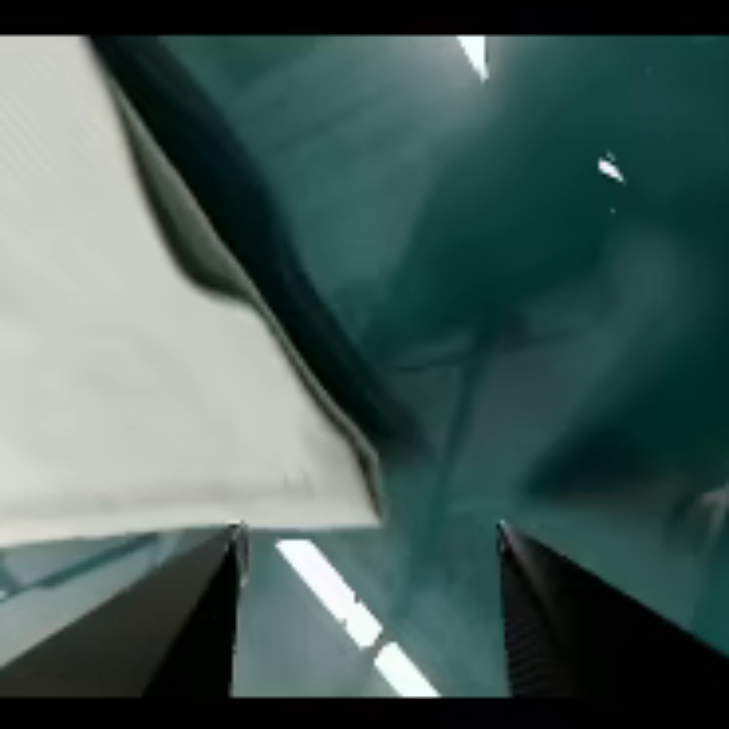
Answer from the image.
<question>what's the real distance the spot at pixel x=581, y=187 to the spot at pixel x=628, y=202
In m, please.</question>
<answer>0.008 m.</answer>
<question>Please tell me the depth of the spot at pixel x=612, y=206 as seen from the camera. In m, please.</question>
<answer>0.144 m.</answer>
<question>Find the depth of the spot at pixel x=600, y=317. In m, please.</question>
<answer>0.155 m.</answer>
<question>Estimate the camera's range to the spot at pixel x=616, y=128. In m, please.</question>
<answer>0.137 m.</answer>
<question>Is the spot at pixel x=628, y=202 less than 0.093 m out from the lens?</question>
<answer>No.</answer>
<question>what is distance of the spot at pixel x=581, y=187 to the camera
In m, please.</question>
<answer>0.144 m.</answer>
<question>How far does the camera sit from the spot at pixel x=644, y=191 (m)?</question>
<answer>0.141 m.</answer>
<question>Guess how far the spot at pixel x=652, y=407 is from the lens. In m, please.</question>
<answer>0.161 m.</answer>
